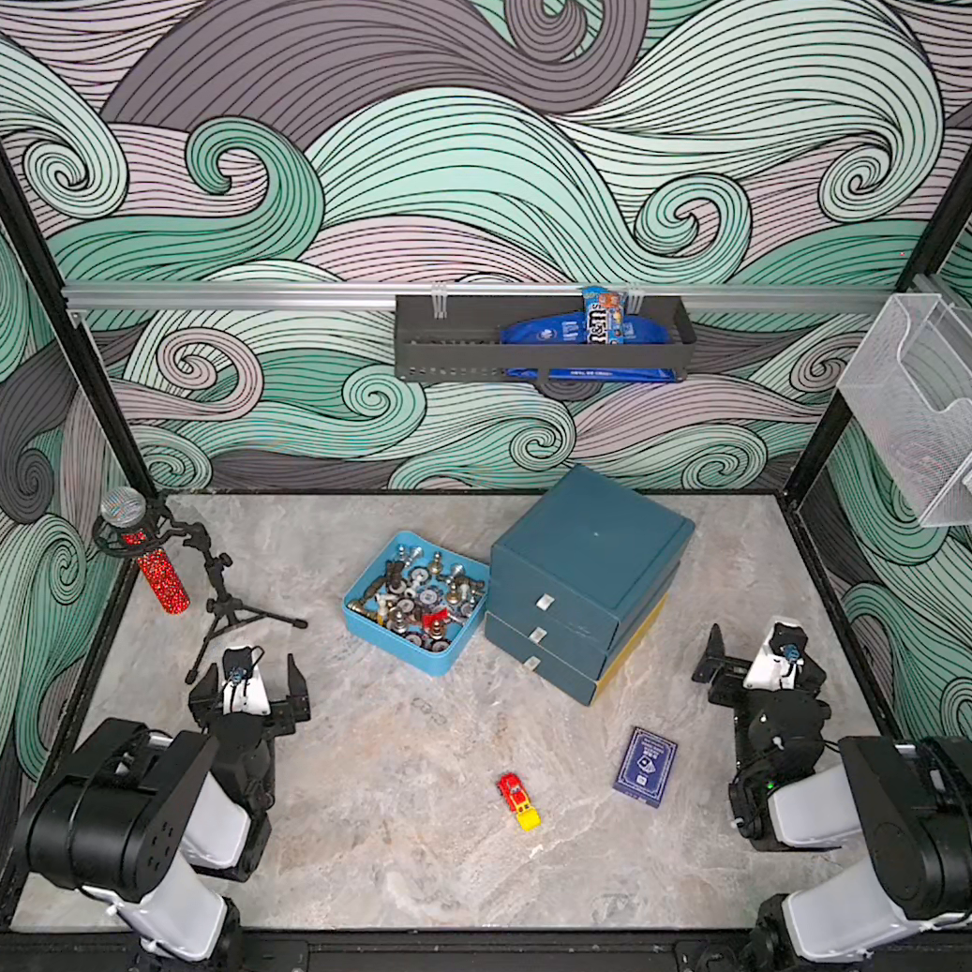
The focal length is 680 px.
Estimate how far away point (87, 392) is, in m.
1.075
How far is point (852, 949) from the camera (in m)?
0.581
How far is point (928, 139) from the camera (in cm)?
82.8
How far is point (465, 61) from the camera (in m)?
0.769
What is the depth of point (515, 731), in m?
0.944
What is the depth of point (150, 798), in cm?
48.8
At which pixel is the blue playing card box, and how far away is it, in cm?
(646, 763), 89.0 cm
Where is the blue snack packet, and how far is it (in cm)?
(555, 326), 94.9 cm
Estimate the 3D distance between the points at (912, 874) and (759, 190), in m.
0.806
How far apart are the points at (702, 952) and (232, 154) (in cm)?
109.3
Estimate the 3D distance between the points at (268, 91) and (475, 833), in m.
0.925
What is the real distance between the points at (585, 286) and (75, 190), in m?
0.687
